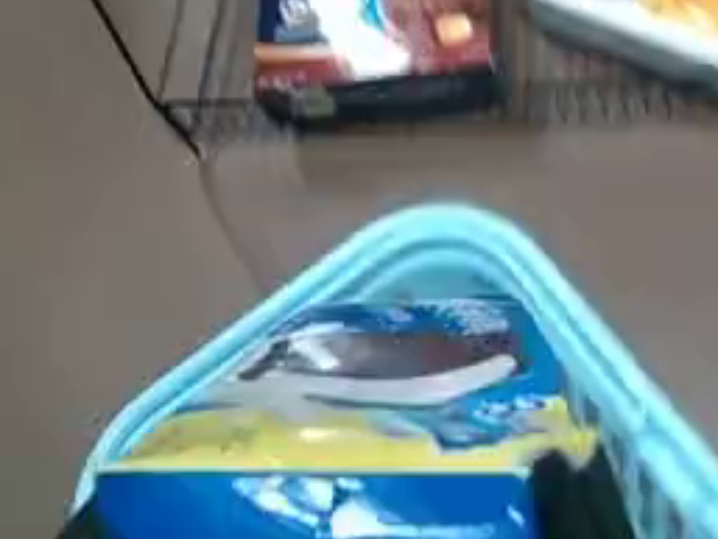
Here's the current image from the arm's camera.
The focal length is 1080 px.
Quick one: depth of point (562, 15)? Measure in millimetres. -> 686 mm.
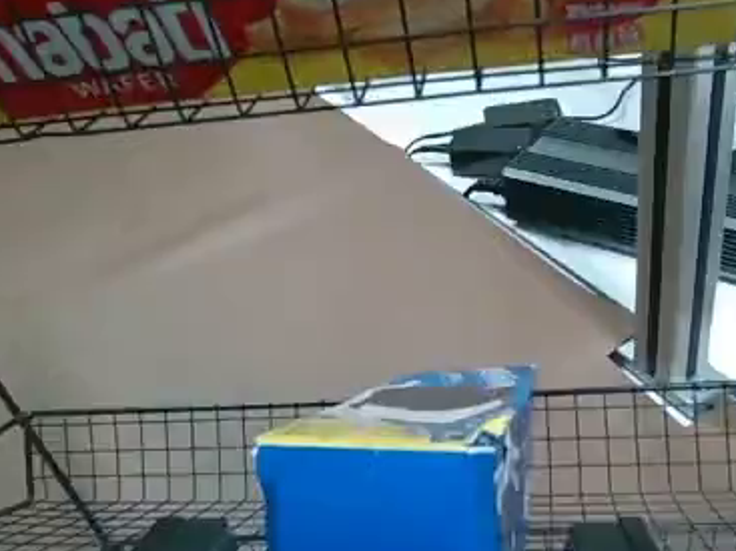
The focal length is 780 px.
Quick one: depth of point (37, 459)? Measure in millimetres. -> 608 mm.
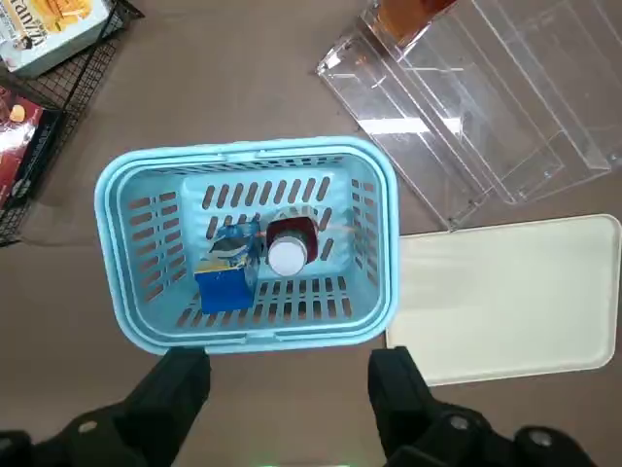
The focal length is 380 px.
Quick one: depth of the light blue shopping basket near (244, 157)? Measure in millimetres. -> 396 mm.
